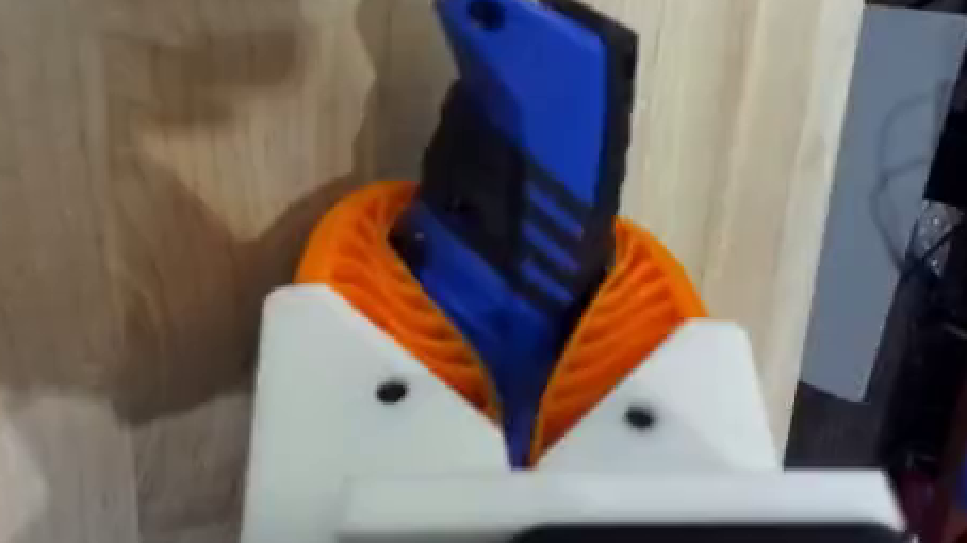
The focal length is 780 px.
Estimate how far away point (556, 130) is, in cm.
16.3
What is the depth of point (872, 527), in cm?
10.2
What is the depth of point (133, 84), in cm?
15.6
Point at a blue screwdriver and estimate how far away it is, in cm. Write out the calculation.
Position in the image: (518, 211)
Edges: (412, 205), (610, 239)
Size in pixels = sqrt((610 - 412)^2 + (239 - 205)^2) = 201 px
Real size ≈ 4.4 cm
Distance = focal length * real size / size in pixels = 780 * 4.4 / 201 = 17.1 cm
